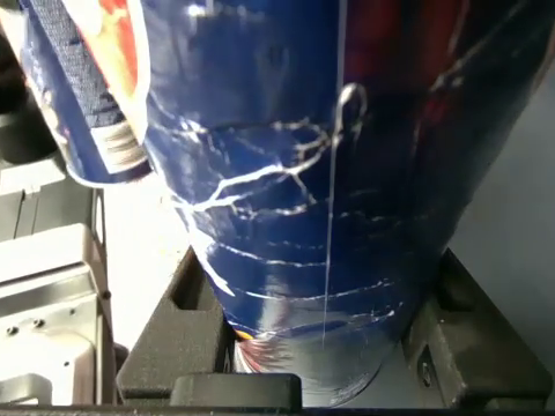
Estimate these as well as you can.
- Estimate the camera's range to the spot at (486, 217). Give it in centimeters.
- about 25.2 cm
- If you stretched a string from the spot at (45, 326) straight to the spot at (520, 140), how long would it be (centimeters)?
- about 45.8 cm
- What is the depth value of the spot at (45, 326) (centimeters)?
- about 38.2 cm
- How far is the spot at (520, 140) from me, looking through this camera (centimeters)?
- about 28.7 cm
